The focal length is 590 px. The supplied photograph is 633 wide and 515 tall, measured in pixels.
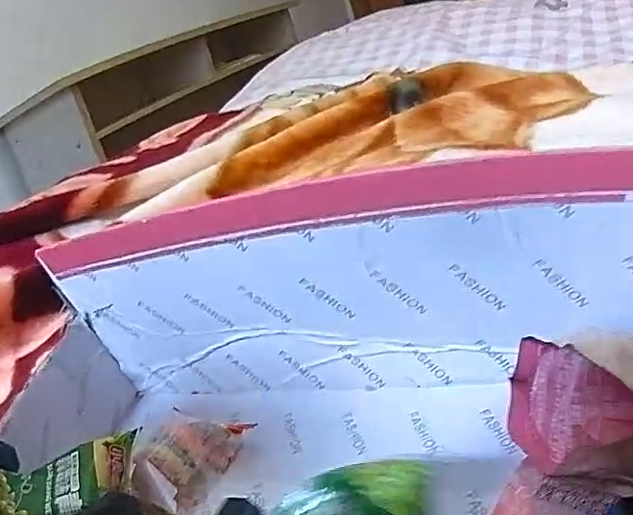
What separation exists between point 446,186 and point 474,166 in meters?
0.011

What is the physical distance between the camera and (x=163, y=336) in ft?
0.818

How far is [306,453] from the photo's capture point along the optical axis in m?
0.207

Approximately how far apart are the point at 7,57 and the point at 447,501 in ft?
5.909

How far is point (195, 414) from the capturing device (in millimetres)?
251

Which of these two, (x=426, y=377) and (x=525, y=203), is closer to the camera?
(x=525, y=203)

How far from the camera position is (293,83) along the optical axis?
89.8 cm

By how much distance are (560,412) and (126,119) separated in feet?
5.086

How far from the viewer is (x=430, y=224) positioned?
172mm

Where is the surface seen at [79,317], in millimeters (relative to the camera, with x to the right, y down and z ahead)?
(-110, 24, 257)

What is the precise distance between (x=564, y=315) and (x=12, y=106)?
1.747m

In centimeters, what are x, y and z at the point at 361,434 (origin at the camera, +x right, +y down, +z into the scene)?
(1.5, 6.3, 20.4)

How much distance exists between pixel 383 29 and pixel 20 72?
1.169m

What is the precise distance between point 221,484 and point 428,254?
114mm

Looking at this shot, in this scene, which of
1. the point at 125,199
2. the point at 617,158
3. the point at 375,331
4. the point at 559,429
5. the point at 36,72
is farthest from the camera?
the point at 36,72

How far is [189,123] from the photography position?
2.531ft

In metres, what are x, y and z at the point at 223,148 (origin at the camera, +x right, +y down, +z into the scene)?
(-0.090, -0.103, 0.550)

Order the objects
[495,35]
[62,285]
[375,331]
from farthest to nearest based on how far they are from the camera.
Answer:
[495,35]
[62,285]
[375,331]

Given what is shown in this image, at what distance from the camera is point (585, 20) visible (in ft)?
2.344

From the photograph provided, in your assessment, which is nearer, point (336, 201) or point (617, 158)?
point (617, 158)

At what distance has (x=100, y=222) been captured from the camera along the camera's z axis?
0.487 metres

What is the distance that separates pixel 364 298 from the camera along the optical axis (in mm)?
200

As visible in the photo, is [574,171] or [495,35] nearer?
[574,171]
